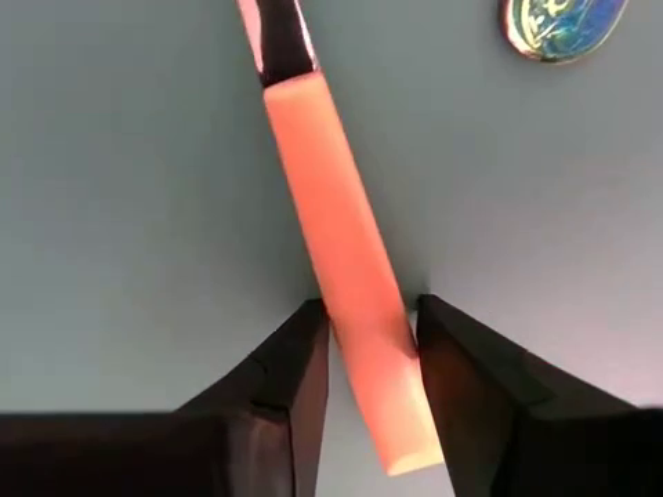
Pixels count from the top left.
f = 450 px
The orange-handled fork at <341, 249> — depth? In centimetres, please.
8.4cm
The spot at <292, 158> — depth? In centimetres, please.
7.4cm
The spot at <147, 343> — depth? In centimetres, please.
9.7cm
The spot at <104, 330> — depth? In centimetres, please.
9.3cm
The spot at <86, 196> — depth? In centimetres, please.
7.6cm
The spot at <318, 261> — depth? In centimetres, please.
8.5cm
